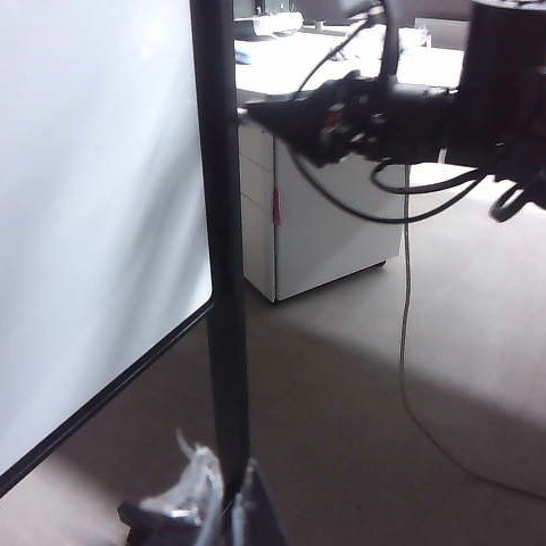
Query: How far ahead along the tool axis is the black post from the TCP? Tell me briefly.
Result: The black post: 37.8 cm.
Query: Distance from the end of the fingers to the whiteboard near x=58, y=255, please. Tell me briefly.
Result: Roughly 28.5 cm.
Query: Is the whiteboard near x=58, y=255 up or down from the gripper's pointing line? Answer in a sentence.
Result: Move the gripper down.
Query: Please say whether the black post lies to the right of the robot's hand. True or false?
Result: False
